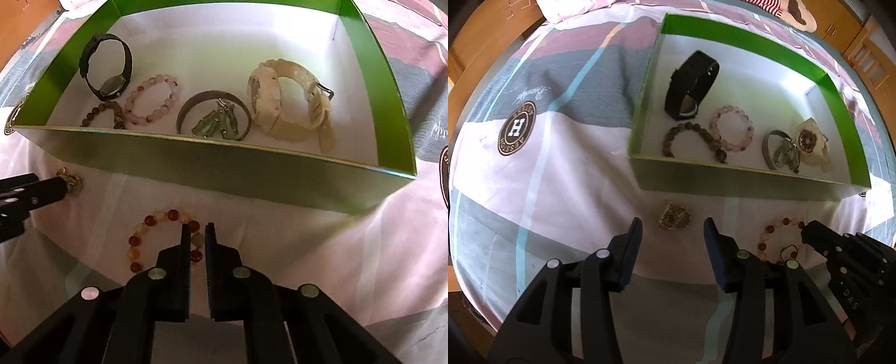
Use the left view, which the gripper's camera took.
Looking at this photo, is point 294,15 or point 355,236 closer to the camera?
point 355,236

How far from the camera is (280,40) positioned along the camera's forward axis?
202 mm

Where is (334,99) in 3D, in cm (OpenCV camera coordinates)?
(10.0, -7.2, 16.9)

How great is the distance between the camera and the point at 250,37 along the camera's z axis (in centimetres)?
20.8

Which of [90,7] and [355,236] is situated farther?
[90,7]

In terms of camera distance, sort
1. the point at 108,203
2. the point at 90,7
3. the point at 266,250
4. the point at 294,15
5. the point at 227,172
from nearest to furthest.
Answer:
the point at 227,172, the point at 266,250, the point at 108,203, the point at 294,15, the point at 90,7

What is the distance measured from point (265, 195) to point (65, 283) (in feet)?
0.585

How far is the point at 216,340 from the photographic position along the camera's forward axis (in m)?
0.119

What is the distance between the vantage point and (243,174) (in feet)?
0.365

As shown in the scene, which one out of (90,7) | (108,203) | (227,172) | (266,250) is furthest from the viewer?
(90,7)

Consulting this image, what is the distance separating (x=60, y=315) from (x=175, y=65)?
0.752 ft

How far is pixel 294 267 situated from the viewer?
0.132 metres

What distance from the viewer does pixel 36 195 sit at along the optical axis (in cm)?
10.9

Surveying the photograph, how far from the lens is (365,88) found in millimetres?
129

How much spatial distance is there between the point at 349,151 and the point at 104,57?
0.909ft

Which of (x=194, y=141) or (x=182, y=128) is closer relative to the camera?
(x=194, y=141)

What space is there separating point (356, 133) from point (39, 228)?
0.975ft

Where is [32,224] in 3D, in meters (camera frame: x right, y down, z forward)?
(-0.194, 0.047, 0.161)

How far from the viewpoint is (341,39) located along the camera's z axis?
16.9 centimetres

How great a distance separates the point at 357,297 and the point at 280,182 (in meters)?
0.104

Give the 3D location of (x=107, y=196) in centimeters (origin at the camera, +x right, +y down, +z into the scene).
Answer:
(-9.5, 1.3, 16.3)

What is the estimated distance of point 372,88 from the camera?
0.385 feet

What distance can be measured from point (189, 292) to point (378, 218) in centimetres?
14.1
